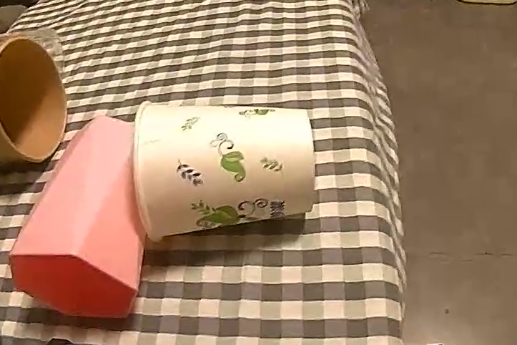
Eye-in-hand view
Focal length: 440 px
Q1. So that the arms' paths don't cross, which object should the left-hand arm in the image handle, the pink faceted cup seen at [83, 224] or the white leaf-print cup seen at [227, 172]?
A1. the pink faceted cup

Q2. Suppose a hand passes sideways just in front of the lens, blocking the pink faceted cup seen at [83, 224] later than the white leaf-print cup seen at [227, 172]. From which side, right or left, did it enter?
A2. right

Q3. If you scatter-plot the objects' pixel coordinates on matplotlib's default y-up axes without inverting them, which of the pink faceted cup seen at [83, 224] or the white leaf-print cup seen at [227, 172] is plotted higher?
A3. the pink faceted cup

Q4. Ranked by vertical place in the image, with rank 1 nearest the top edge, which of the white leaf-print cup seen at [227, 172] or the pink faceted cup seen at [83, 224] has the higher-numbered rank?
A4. the pink faceted cup

